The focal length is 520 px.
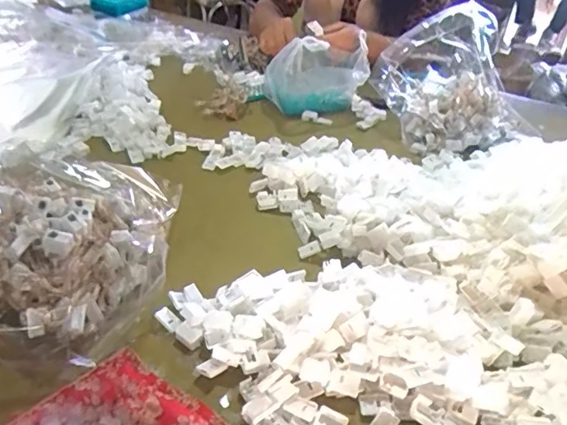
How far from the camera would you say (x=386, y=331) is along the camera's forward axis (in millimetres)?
503

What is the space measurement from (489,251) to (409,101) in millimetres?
405

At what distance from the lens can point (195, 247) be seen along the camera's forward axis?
0.66 metres

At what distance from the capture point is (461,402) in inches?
18.71

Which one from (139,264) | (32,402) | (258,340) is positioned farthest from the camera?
(139,264)

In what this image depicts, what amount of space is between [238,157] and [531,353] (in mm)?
469

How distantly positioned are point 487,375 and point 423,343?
0.207 feet

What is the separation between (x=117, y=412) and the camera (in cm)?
43.4

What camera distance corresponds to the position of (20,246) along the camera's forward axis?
0.48 metres

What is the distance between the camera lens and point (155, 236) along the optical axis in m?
0.56

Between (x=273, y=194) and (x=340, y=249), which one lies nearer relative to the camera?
(x=340, y=249)

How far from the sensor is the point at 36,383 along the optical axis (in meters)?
0.45

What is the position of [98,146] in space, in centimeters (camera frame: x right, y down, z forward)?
(-28.8, -10.2, 79.6)

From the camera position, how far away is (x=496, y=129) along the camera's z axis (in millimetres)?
925

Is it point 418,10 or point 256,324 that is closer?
point 256,324

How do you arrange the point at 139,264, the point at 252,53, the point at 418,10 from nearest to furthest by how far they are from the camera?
the point at 139,264 < the point at 252,53 < the point at 418,10

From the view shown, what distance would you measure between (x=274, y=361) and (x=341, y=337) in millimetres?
71

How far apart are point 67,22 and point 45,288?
39.18 inches

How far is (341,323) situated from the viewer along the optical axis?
519 mm

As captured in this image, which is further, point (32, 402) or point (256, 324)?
point (256, 324)

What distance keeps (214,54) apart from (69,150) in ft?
1.68

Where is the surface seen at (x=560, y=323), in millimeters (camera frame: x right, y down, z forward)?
(276, 111, 546)

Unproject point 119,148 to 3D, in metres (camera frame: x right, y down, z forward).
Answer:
(-0.257, -0.100, 0.806)
